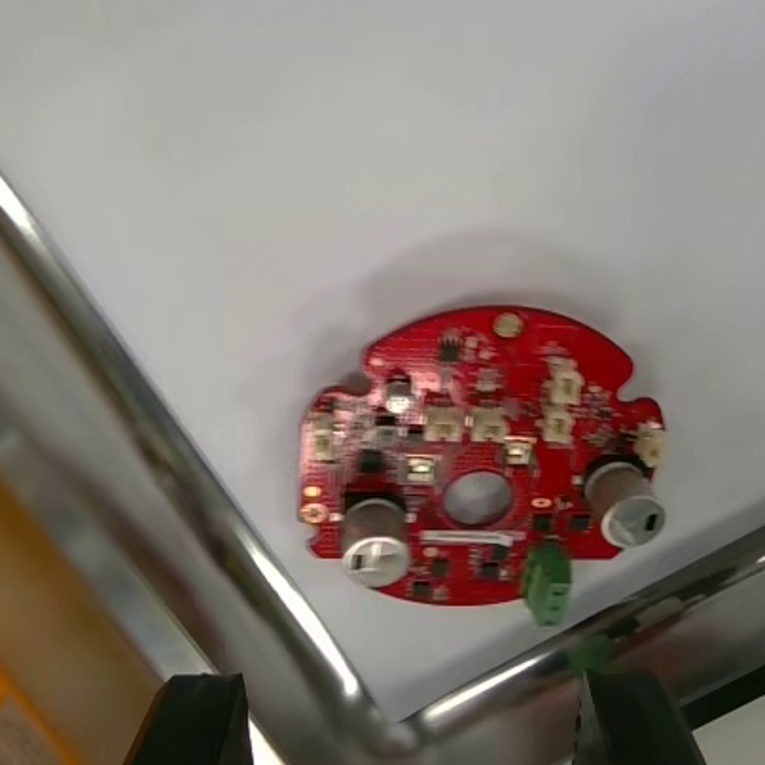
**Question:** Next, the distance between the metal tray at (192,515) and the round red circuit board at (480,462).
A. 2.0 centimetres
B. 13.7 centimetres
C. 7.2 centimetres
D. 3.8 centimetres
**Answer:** C.

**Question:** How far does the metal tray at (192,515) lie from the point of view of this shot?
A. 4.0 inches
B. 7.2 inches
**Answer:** B.

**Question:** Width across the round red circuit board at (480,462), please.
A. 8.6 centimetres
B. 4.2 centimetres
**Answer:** A.

